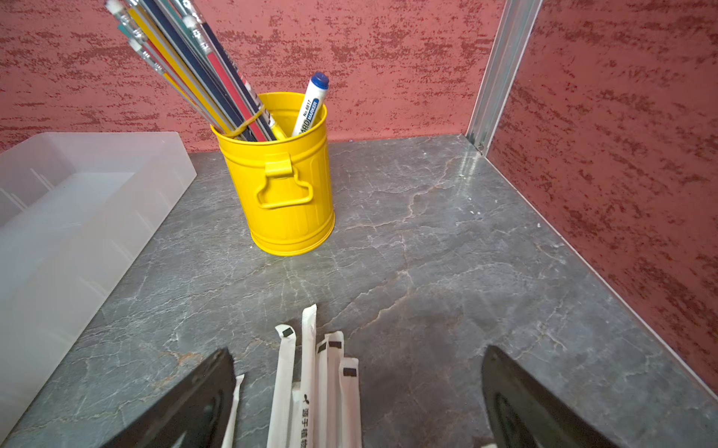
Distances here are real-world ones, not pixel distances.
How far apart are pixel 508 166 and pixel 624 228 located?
6.74 inches

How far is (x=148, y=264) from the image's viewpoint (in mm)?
249

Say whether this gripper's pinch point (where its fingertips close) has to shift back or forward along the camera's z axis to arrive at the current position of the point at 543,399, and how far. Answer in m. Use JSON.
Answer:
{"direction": "back", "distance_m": 0.026}

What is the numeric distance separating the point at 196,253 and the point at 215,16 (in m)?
0.278

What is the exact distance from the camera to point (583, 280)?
231 mm

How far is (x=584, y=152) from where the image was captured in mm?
294

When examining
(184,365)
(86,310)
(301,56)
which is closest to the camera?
(184,365)

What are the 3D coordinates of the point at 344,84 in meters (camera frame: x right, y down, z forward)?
(-0.014, -0.196, 0.389)

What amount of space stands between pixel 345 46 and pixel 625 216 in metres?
0.384

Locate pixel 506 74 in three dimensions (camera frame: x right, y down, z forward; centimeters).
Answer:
(23.1, -20.6, 38.0)

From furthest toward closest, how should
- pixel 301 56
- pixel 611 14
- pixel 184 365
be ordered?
pixel 301 56
pixel 611 14
pixel 184 365

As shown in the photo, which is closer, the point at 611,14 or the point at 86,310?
the point at 86,310

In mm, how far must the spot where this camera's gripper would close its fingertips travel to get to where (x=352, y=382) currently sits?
96

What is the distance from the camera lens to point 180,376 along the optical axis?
178 mm

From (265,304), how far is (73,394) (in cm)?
13.1

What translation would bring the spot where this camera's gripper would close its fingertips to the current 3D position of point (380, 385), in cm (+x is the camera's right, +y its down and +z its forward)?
(1.7, 5.5, 7.7)

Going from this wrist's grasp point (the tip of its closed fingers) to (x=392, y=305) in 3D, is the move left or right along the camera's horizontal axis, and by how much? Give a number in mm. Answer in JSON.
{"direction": "right", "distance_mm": 32}

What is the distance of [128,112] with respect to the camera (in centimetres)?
36.7

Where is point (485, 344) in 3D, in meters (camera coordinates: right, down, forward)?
(0.100, 0.088, 0.192)

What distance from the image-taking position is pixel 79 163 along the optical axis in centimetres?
33.3

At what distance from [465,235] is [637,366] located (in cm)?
14.9

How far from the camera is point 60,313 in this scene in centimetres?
18.8

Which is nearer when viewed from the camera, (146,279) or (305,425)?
(305,425)

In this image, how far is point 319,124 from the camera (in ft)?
0.645

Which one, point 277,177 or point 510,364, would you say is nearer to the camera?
point 510,364

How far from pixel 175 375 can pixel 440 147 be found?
1.322 feet

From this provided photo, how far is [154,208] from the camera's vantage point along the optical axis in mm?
279
